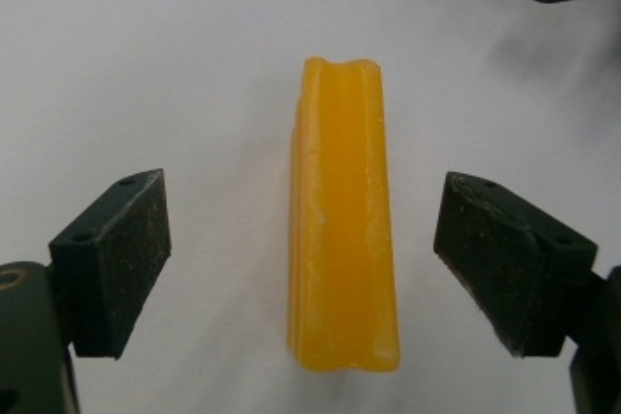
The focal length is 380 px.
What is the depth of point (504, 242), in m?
0.079
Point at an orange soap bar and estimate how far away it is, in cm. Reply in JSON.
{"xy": [342, 330], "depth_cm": 11.2}
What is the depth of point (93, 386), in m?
0.165
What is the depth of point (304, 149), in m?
0.134
